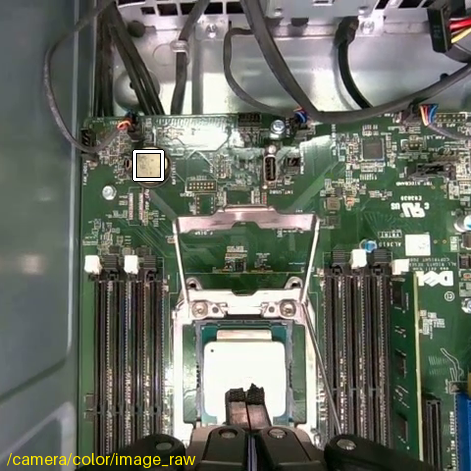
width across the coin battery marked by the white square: 2.2 cm
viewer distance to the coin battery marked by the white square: 21.2 cm
